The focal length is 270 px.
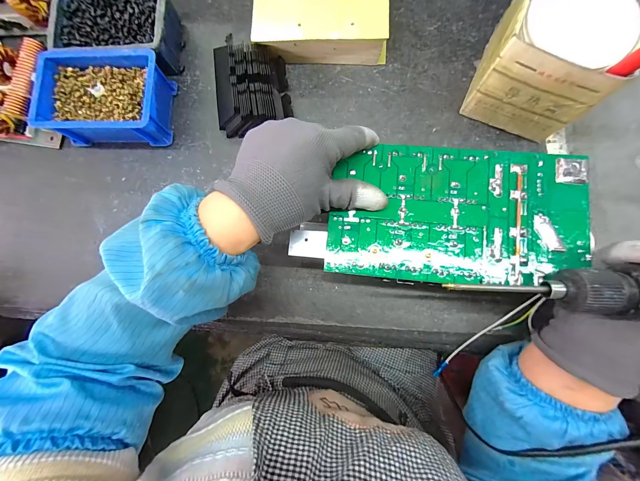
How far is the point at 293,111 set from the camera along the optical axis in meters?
0.362

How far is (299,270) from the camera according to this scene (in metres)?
0.334

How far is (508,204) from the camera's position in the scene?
0.803 ft

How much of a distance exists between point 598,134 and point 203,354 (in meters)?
1.212

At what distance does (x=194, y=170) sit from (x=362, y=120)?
22.9cm

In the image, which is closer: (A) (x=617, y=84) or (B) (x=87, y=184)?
(A) (x=617, y=84)

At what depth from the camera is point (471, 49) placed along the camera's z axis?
0.363 m

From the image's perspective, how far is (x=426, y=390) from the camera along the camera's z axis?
455 mm

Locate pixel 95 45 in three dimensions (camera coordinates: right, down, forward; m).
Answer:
(-0.282, -0.245, 0.343)

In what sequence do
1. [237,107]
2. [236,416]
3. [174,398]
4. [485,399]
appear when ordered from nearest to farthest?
[236,416], [485,399], [237,107], [174,398]

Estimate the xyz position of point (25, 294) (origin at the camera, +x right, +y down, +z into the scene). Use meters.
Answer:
(-0.380, 0.070, 0.352)

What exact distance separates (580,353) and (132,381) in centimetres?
36.5

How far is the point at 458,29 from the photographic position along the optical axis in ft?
1.212

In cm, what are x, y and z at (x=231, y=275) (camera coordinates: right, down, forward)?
(-6.7, 2.6, 20.7)

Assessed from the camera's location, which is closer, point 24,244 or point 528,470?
point 528,470

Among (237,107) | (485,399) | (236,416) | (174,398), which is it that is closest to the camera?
(236,416)

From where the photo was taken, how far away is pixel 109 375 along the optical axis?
0.686ft

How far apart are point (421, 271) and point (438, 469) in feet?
0.540

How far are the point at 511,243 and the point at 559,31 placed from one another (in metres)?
0.203

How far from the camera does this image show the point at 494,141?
0.342 meters

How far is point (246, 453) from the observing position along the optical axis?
0.197 meters

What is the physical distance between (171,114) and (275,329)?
0.316 m
